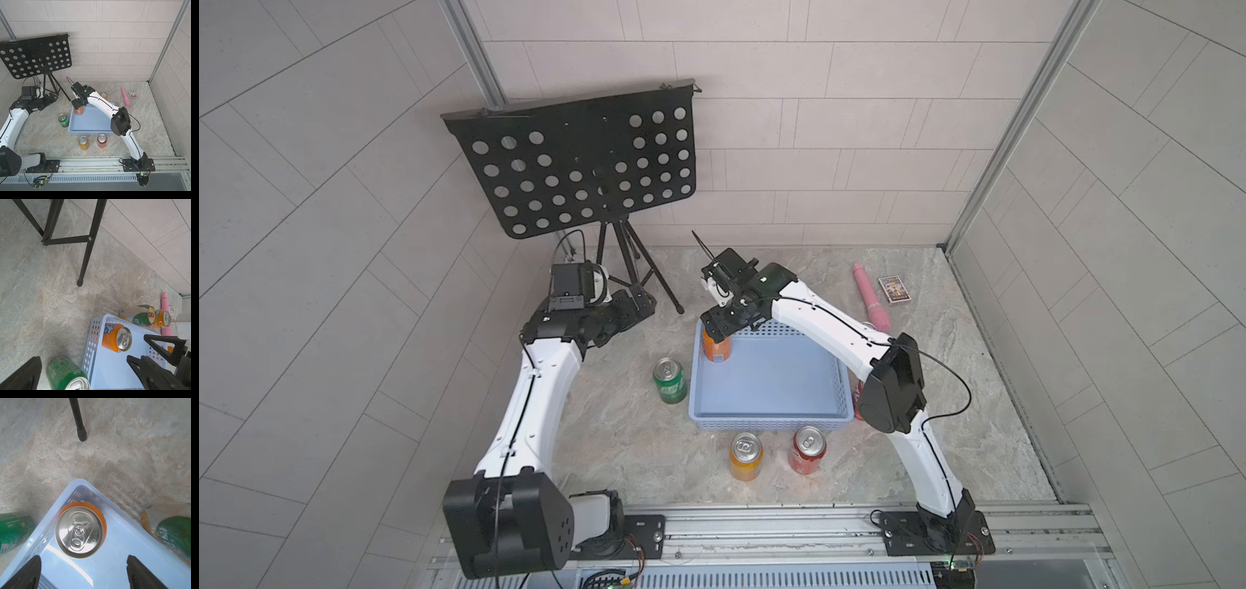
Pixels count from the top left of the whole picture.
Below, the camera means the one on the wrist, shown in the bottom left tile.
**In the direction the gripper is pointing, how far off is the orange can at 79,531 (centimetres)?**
3.2 cm.

